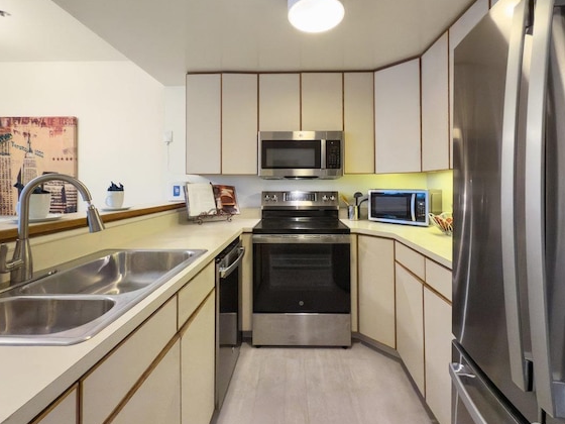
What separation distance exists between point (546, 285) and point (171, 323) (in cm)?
95

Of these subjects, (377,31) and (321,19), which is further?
(377,31)

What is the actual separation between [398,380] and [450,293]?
2.92ft

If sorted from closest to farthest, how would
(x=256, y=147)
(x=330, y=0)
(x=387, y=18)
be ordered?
(x=330, y=0) → (x=387, y=18) → (x=256, y=147)

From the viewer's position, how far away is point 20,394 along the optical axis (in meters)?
0.44

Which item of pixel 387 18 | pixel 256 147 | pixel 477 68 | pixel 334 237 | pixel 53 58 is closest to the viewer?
pixel 477 68

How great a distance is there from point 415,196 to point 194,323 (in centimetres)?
171

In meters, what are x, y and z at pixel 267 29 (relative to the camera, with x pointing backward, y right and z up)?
(-1.79, -0.09, 1.15)

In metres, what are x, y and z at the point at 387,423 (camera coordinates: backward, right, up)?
(-1.47, 0.53, -1.05)

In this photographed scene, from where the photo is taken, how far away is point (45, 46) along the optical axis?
2.64 metres

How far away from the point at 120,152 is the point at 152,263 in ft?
6.71

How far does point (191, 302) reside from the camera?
3.67 ft

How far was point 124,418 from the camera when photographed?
2.26ft

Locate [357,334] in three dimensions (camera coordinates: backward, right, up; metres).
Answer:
(-2.21, 0.57, -0.92)

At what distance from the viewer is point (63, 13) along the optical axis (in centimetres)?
212

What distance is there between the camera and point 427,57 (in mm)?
1999

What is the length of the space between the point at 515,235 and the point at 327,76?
2.15m

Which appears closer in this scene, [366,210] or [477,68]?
[477,68]

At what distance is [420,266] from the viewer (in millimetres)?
1533

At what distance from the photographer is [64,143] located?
9.64 ft

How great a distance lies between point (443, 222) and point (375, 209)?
669 mm

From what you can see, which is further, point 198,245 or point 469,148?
point 198,245

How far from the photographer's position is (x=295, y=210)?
2.62 m
